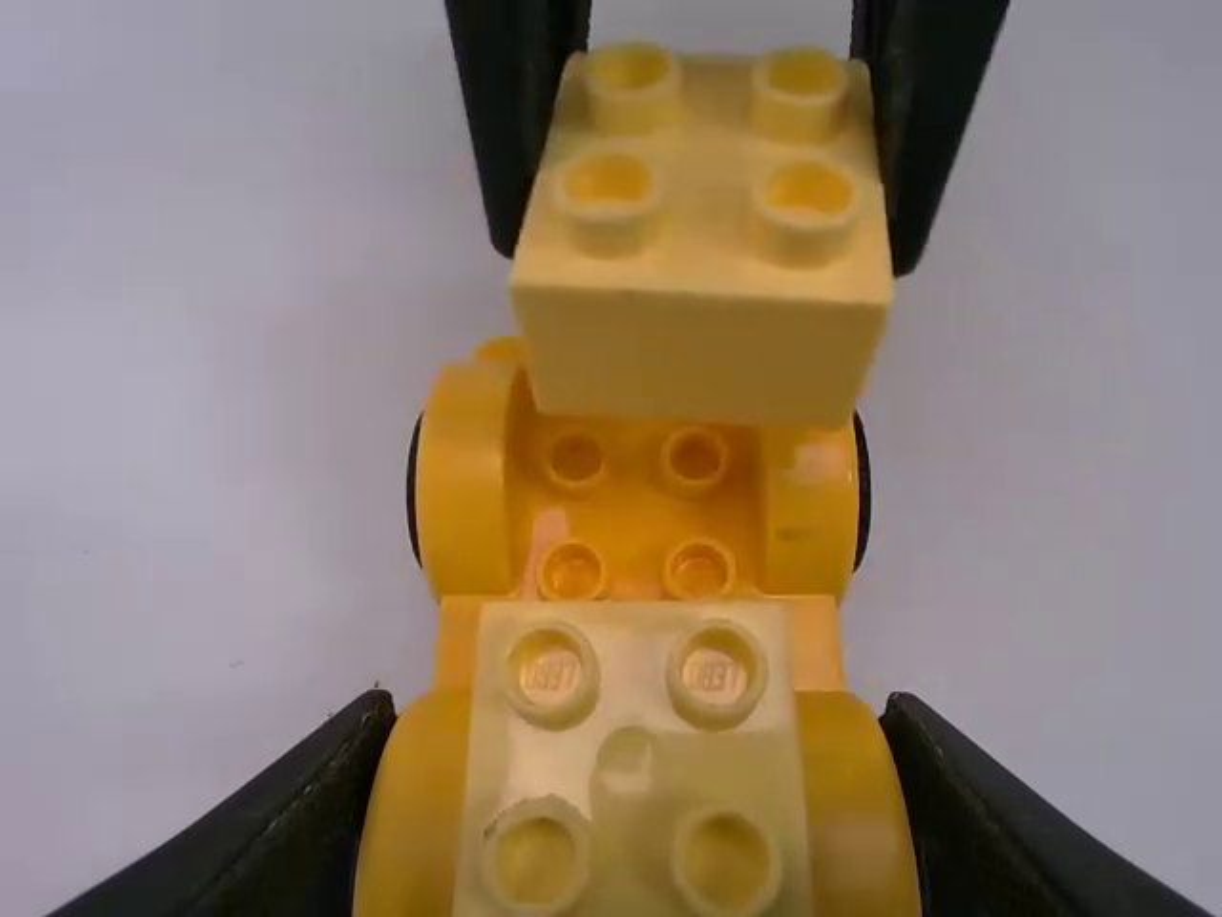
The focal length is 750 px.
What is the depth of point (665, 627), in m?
0.077
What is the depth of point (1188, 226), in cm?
14.8
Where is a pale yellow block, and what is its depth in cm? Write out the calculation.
Position in the image: (701, 277)
Edges: (524, 225), (887, 243)
Apparent size = √((887 - 524)² + (243 - 225)²) = 363 px
Physical size ≈ 3.1 cm
Depth = focal length · physical size / apparent size = 750 · 3.1 / 363 = 6.4 cm
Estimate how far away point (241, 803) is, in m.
0.065
